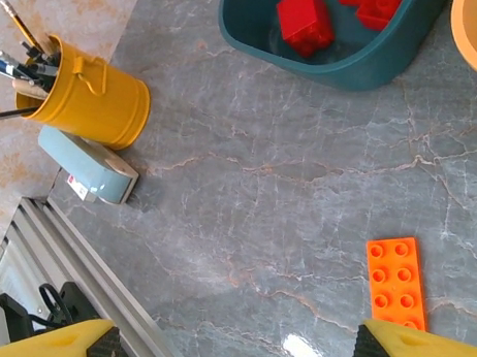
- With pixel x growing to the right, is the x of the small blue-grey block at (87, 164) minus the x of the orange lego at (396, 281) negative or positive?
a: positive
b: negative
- b
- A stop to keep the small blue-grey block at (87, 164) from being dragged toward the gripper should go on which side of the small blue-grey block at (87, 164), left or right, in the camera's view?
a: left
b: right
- b
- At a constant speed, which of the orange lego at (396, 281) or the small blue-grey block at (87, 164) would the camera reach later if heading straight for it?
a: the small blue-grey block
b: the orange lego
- a
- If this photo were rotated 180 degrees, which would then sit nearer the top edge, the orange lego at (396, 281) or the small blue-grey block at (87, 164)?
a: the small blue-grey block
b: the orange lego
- b
